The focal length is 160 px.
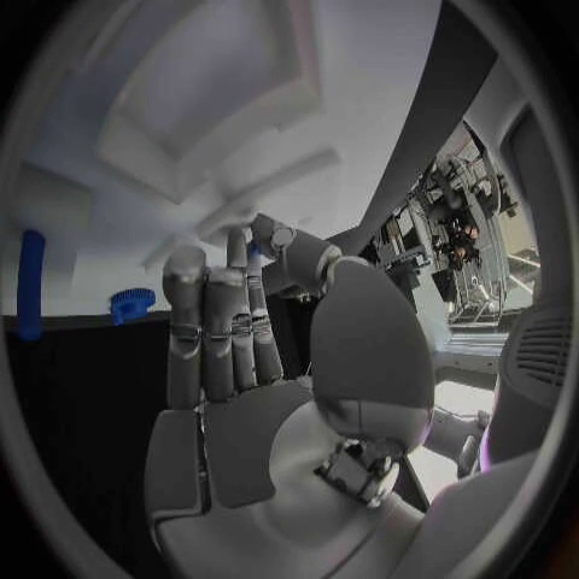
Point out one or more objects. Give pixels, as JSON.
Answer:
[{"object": "small blue gear", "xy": [130, 300]}, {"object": "blue peg", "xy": [29, 284]}]

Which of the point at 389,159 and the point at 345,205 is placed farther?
the point at 345,205

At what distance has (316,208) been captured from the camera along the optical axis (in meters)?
0.146

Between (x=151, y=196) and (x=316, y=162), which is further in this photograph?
(x=316, y=162)

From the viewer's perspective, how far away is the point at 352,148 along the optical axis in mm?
90

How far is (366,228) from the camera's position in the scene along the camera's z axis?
28.4cm

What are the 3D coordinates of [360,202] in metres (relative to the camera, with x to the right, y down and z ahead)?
(0.087, -0.081, 0.167)

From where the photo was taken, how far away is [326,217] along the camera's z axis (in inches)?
6.93

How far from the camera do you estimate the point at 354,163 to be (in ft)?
0.341

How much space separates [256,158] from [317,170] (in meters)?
0.042

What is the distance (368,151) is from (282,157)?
6.7cm

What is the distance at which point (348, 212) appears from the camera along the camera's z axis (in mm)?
187

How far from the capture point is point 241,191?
9.7 centimetres

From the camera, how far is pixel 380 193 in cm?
16.8

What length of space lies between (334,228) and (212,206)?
0.175 metres

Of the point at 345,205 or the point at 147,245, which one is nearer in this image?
the point at 147,245

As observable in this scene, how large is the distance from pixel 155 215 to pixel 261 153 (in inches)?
2.87

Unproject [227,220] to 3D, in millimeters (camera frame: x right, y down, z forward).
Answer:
(-43, -41, 112)
